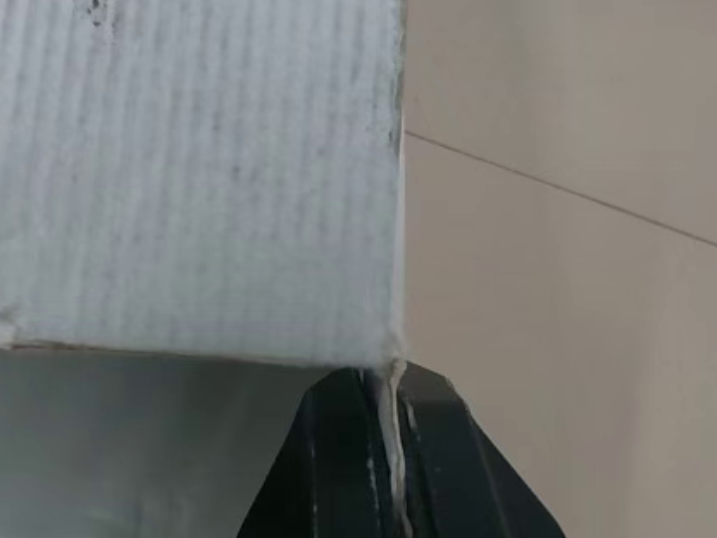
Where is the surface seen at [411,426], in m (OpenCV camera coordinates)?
(0.005, 0.017, 0.070)

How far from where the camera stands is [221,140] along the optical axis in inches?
2.51

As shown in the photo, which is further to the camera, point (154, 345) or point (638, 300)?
point (638, 300)

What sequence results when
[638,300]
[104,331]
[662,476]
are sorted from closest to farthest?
[104,331], [662,476], [638,300]

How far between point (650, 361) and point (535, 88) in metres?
0.107

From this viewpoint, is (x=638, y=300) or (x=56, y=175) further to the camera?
(x=638, y=300)

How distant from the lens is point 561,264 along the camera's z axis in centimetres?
19.6

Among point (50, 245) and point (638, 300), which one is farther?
point (638, 300)

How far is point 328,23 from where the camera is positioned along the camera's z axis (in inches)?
2.67

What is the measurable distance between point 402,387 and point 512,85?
0.621 feet

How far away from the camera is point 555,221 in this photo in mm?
206

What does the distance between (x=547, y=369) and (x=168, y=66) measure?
0.135 m

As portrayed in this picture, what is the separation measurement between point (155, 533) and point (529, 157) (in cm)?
15.7

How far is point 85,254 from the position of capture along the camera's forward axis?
0.060 meters

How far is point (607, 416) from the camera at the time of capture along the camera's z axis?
0.551 ft

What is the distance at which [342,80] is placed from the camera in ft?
0.219

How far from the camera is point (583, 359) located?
177mm

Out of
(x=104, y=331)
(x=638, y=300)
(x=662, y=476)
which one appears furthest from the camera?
(x=638, y=300)

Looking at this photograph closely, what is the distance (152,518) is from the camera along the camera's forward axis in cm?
13.2

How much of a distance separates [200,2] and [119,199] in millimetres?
21

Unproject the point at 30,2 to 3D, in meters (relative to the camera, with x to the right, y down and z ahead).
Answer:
(-0.031, -0.025, 0.064)

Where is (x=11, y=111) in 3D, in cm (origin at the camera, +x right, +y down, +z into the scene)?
(-3.2, -1.5, 6.2)
